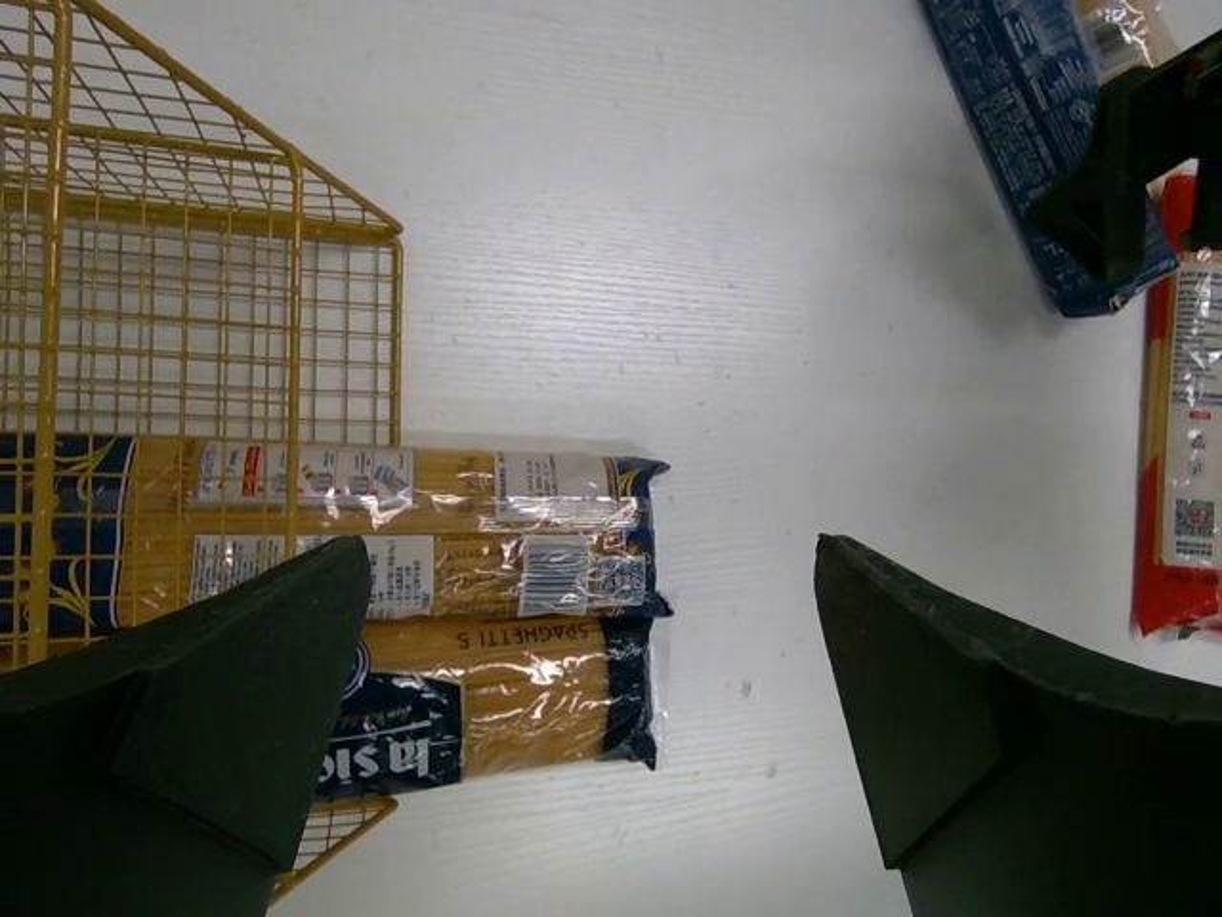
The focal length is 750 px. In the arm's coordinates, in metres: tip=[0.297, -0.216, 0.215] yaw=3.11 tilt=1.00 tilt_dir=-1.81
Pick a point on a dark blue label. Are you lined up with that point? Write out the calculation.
Dark blue label: pixel (1020, 67)
Going straight down, the gripper lands at: (477, 540)
Offset right in the picture ≈ 0.296 m
Offset up in the picture ≈ 0.258 m
Picture right, in the arm's axes = (cos(yaw), sin(yaw)) = (cos(3.11), sin(3.11)) = (-1.000, 0.032)
Picture up, in the arm's axes = (-sin(yaw), cos(yaw)) = (-0.032, -1.000)
Move = offset right × picture right + offset up × picture up = 0.296 × (-1.000, 0.032) + 0.258 × (-0.032, -1.000) = (-0.304, -0.249) m
New position = tip + move = (0.297, -0.216) + (-0.304, -0.249) = (-0.007, -0.465) m
Distance to move = √((-0.304)² + (-0.249)²) = 0.393 m
Lined up (within 0.02 m)? 0.393 ≥ 0.02, so no
